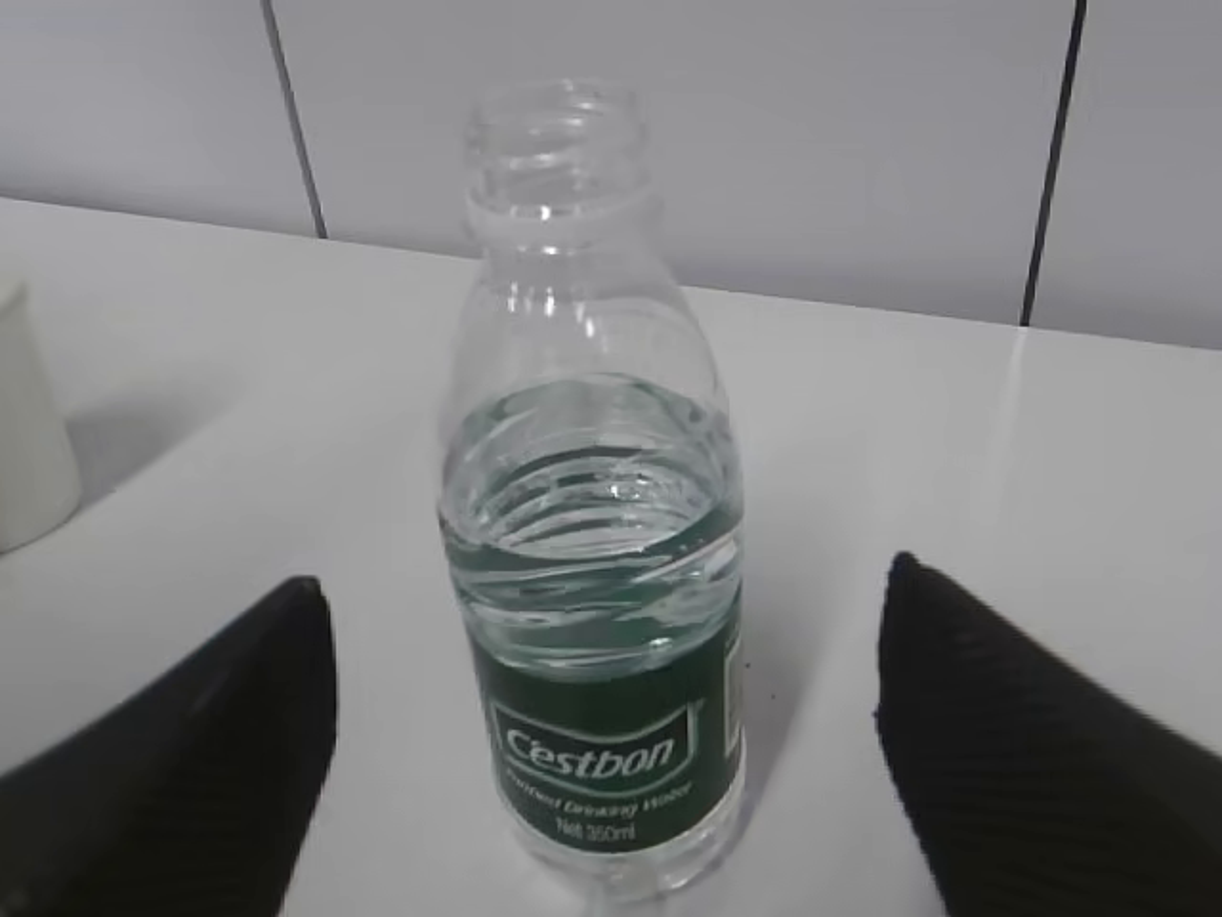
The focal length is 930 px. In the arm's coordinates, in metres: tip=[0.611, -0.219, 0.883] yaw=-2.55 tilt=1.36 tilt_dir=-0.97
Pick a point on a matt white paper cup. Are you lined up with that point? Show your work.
Matt white paper cup: at (41, 478)
Going straight down, the gripper lands: below the image
Error right in the image ≈ -0.210 m
Error up in the image ≈ 0.191 m
Image right, in the arm's axes = (cos(yaw), sin(yaw)) = (cos(-2.55), sin(-2.55)) = (-0.830, -0.558)
Image up, in the arm's axes = (-sin(yaw), cos(yaw)) = (0.558, -0.830)
Move = error right × image right + error up × image up = -0.210 × (-0.830, -0.558) + 0.191 × (0.558, -0.830) = (0.281, -0.041) m
Goal = tip + move = (0.611, -0.219) + (0.281, -0.041) = (0.892, -0.260) m
Distance to move = √(0.281² + (-0.041)²) = 0.284 m
Lined up (within 0.02 m)? 0.284 ≥ 0.02, so no
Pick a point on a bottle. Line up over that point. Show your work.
Bottle: at (592, 501)
Going straight down, the gripper lands: below the image
Error right in the image ≈ -0.003 m
Error up in the image ≈ 0.048 m
Image right, in the arm's axes = (cos(yaw), sin(yaw)) = (cos(-2.55), sin(-2.55)) = (-0.830, -0.558)
Image up, in the arm's axes = (-sin(yaw), cos(yaw)) = (0.558, -0.830)
Move = error right × image right + error up × image up = -0.003 × (-0.830, -0.558) + 0.048 × (0.558, -0.830) = (0.029, -0.038) m
Goal = tip + move = (0.611, -0.219) + (0.029, -0.038) = (0.640, -0.257) m
Distance to move = √(0.029² + (-0.038)²) = 0.048 m
Lined up to begin with (within 0.02 m)? 0.048 ≥ 0.02, so no
